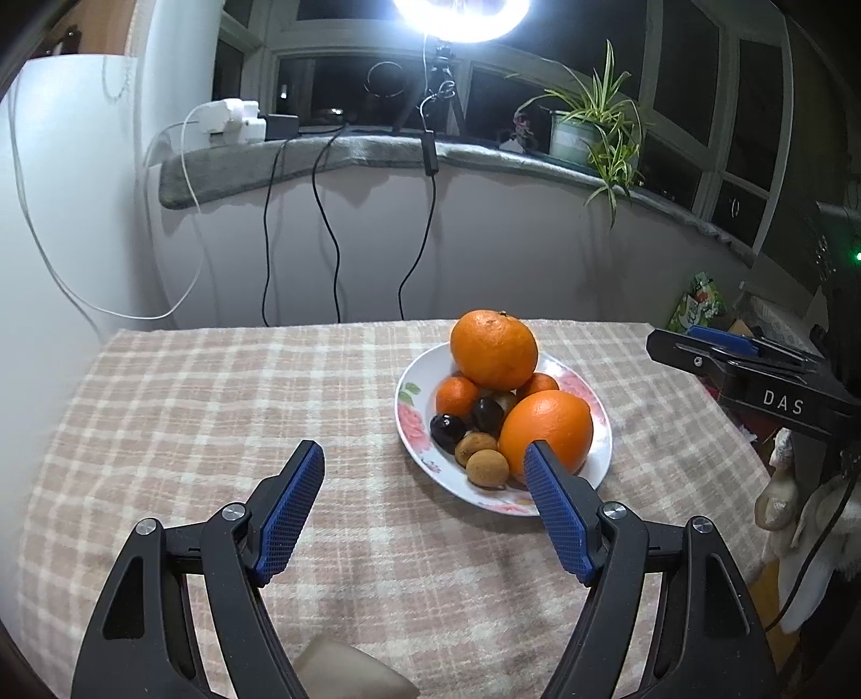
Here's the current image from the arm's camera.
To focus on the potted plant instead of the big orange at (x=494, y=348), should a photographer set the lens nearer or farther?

Farther

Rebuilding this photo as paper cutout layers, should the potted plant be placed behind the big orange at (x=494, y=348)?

Yes

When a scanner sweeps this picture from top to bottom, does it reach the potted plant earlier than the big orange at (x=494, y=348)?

Yes

